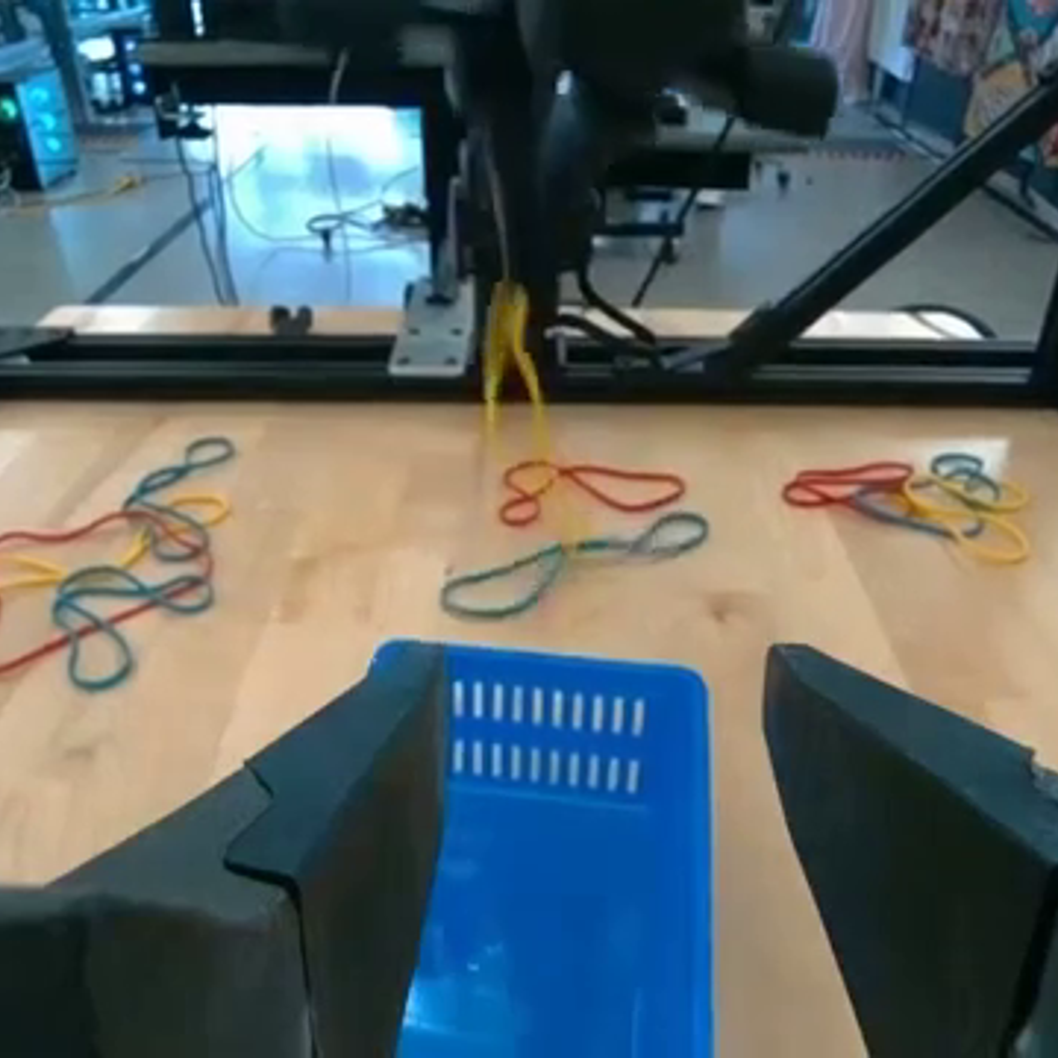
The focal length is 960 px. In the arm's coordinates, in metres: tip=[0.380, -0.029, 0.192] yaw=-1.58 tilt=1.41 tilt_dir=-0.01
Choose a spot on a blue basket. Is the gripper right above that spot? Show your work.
Blue basket: pixel (562, 968)
Where the gripper would land: below the picture
Error right in the picture: about 0.002 m
Error up in the picture: about 0.103 m
Picture right, in the arm's axes = (cos(yaw), sin(yaw)) = (cos(-1.58), sin(-1.58)) = (-0.009, -1.000)
Picture up, in the arm's axes = (-sin(yaw), cos(yaw)) = (1.000, -0.009)
Move = error right * picture right + error up * picture up = 0.002 * (-0.009, -1.000) + 0.103 * (1.000, -0.009) = (0.103, -0.003) m
Goal = tip + move = (0.380, -0.029) + (0.103, -0.003) = (0.483, -0.032) m
Distance to move = sqrt(0.103^2 + (-0.003)^2) = 0.103 m
Lined up (within 0.02 m)? 0.103 >= 0.02, so no
